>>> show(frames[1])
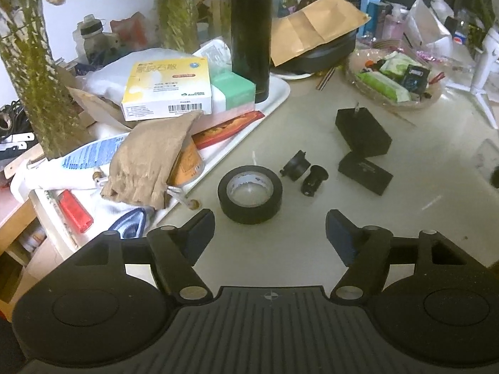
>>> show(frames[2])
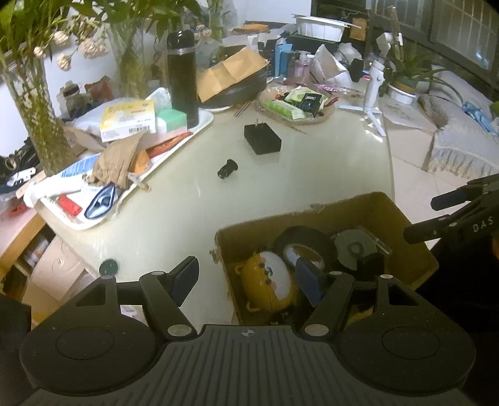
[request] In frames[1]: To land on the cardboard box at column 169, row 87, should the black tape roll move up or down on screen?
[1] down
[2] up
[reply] 2
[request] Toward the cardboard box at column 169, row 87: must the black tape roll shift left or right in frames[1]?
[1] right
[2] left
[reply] 2
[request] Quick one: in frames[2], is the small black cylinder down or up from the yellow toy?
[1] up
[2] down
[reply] 1
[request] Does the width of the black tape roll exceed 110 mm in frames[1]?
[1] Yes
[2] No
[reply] 2
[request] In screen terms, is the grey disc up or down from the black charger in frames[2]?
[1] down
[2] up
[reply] 1
